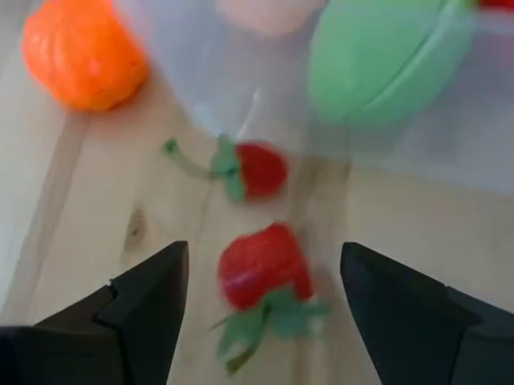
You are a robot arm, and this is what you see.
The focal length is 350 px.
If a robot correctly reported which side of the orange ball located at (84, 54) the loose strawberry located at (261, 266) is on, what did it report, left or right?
Right

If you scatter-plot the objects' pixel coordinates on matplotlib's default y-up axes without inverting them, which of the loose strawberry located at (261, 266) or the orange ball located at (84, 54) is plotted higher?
The loose strawberry

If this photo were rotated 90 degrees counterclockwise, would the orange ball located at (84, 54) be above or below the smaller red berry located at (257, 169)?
Below

